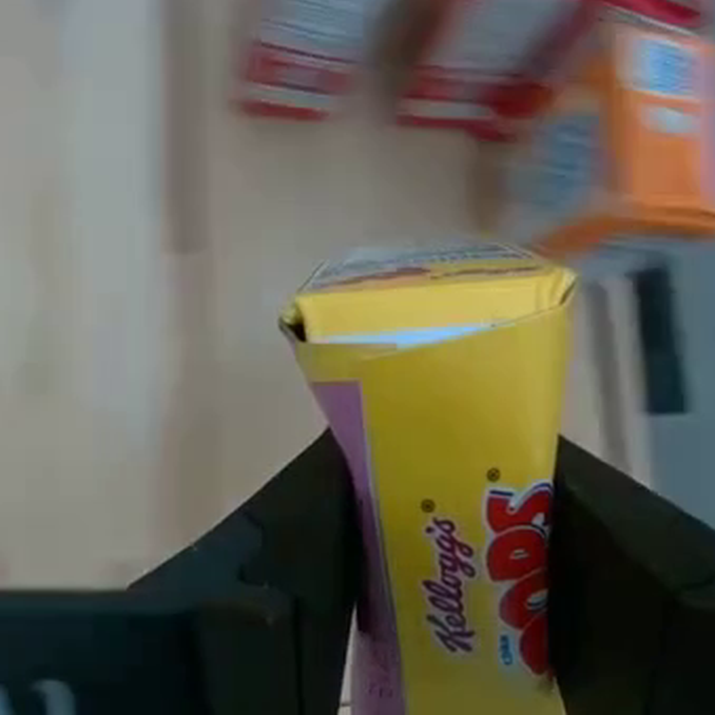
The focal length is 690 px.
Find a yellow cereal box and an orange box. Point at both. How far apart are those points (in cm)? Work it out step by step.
Yellow cereal box: at (427, 327), depth: about 7.7 cm
Orange box: at (619, 165), depth: about 23.0 cm
Difference across the image: about 9.7 cm
Depth difference = 23.0 - 7.7 = 15.3 cm
Straight-line distance = sqrt(difference across the image^2 + depth difference^2) = sqrt(9.7^2 + 15.3^2) = 18.1 cm
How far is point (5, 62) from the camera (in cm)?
31.0
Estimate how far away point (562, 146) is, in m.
0.27
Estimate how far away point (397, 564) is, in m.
0.09
